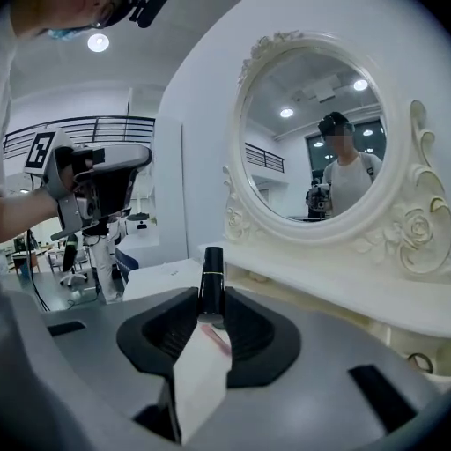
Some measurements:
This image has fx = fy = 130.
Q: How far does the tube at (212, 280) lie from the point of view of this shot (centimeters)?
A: 10.6 centimeters
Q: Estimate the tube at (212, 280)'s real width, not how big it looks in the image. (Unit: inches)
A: 0.8 inches
